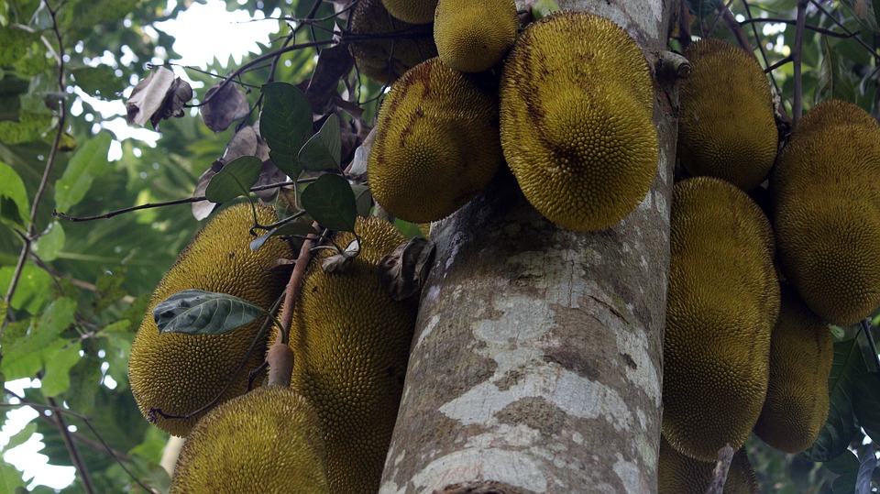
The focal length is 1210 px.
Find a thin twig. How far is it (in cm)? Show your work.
Location: (170, 203)
Endpoints: (54, 215), (316, 179)
Size in the image = sqrt((316 - 54)**2 + (215 - 179)**2) = 264 px
Physical size ~ 38.6 cm
Distance = focal length * physical size / size in the image = 1210 * 38.6 / 264 = 176.9 cm
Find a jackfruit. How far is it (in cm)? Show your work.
Location: (715, 317)
Endpoints: (709, 460), (720, 180)
Size in the image = sqrt((720 - 709)**2 + (460 - 180)**2) = 280 px
Physical size ~ 37.3 cm
Distance = focal length * physical size / size in the image = 1210 * 37.3 / 280 = 161.2 cm
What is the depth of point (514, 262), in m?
1.426
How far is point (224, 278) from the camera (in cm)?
170.5
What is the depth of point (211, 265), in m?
1.719
